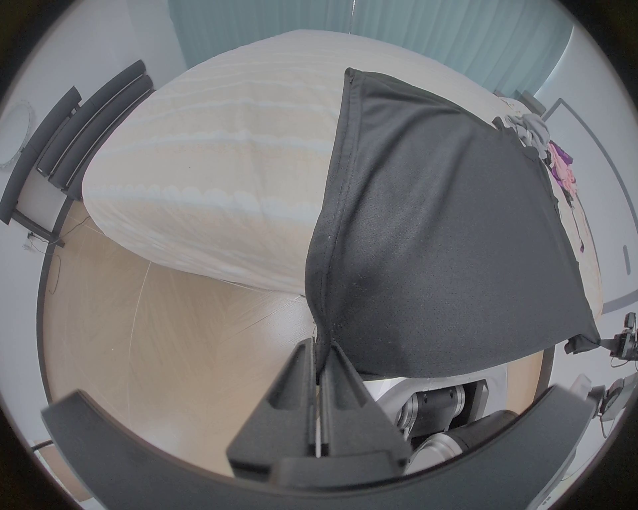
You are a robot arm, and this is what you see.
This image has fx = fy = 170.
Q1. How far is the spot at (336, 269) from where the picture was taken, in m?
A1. From the viewpoint of this photo, the spot at (336, 269) is 0.123 metres away.

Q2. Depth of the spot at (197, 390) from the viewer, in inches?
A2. Measured from the camera, the spot at (197, 390) is 15.8 inches away.

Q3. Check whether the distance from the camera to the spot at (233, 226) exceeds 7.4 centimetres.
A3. yes

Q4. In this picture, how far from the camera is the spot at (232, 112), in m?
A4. Relative to the camera, the spot at (232, 112) sits at a depth of 0.164 metres.

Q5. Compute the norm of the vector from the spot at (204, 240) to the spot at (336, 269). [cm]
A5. The estimated distance from the spot at (336, 269) to the spot at (204, 240) is 15.7 centimetres.

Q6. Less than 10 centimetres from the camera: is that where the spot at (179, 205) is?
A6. no

